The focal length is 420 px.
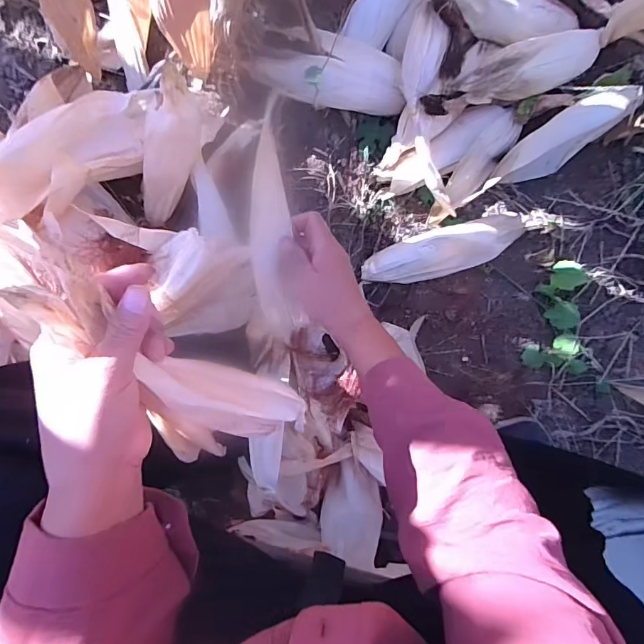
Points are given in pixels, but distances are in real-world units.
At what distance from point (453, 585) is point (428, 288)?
0.44 m

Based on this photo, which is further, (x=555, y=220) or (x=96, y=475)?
(x=555, y=220)

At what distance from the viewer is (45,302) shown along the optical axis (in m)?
0.22

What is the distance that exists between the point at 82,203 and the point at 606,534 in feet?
2.14

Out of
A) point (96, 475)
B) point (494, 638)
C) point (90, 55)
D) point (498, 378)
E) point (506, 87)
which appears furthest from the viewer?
point (498, 378)

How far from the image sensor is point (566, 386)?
0.68m

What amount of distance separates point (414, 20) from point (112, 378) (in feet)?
2.08

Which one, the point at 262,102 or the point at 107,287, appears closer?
the point at 107,287

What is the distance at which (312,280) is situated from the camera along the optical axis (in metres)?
0.41

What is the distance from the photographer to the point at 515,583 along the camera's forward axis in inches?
10.95

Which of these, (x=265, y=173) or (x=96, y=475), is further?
(x=265, y=173)

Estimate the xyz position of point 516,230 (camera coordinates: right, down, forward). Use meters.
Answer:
(0.288, -0.136, 0.636)

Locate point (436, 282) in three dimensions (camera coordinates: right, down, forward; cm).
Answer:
(17.9, -6.3, 67.1)

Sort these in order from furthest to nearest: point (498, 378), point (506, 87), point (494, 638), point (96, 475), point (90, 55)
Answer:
point (498, 378), point (506, 87), point (90, 55), point (494, 638), point (96, 475)

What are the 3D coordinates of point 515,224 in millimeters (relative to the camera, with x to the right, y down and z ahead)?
(283, -143, 630)

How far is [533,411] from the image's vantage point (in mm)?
664

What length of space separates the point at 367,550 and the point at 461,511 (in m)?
0.31

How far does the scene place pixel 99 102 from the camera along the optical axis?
1.581ft

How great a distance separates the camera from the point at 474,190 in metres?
0.66

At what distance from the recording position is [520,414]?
65.9cm

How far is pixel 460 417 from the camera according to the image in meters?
0.35

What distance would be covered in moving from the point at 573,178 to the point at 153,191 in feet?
1.97

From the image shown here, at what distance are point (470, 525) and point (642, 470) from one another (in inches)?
19.44
